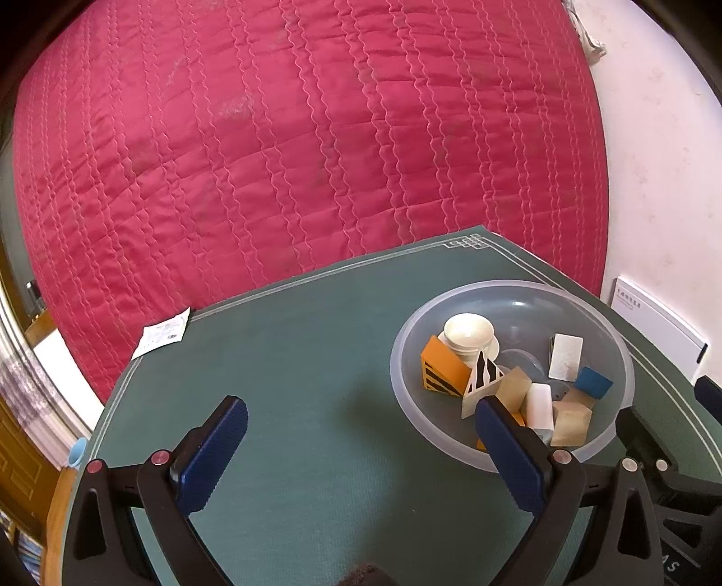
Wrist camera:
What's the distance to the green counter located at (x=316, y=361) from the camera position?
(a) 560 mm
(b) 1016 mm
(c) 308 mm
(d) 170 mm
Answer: c
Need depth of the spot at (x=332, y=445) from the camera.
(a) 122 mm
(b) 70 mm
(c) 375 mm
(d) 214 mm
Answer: d
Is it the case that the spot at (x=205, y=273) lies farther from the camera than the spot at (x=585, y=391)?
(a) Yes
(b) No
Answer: a
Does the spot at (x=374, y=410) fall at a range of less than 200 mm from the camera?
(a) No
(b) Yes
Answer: a
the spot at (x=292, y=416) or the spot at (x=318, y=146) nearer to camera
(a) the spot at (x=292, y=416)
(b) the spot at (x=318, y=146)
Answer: a
